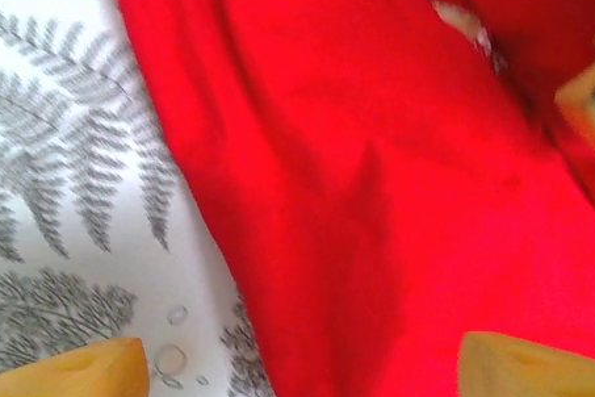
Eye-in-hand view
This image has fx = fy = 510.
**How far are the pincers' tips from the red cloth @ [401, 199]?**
7 centimeters.

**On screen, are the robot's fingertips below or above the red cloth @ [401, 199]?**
Below.

